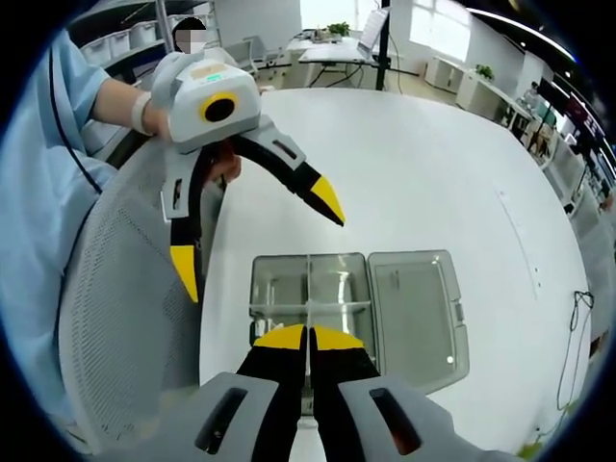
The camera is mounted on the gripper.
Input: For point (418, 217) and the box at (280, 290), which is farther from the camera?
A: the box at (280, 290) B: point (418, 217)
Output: B
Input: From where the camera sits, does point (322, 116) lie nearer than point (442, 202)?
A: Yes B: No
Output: B
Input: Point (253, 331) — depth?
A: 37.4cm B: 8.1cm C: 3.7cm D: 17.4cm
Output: D
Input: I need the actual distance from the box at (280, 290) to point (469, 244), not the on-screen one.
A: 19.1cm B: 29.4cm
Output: B
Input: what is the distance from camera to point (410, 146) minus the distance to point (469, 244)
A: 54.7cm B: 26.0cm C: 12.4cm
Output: C
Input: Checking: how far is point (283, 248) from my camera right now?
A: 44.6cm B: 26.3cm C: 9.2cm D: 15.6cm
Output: B
